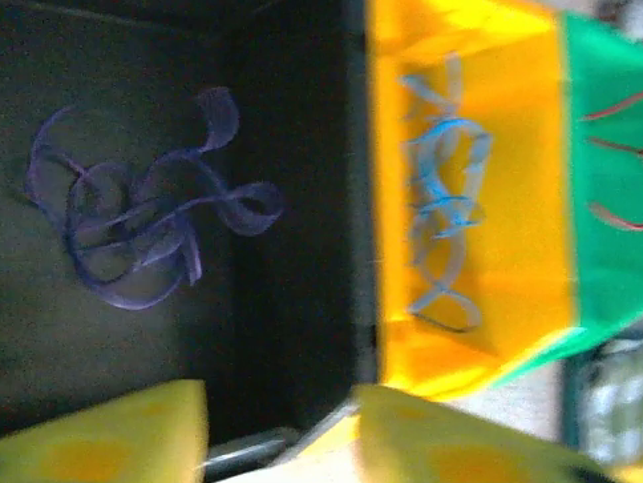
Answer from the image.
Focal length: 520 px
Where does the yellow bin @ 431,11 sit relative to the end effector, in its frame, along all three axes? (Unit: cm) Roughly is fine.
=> 6cm right, 5cm up, 14cm forward
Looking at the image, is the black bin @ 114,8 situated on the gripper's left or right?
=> Left
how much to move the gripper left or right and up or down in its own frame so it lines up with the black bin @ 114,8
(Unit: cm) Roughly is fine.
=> 6cm left, 6cm up
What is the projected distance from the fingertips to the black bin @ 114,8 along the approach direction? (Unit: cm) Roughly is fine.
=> 13cm
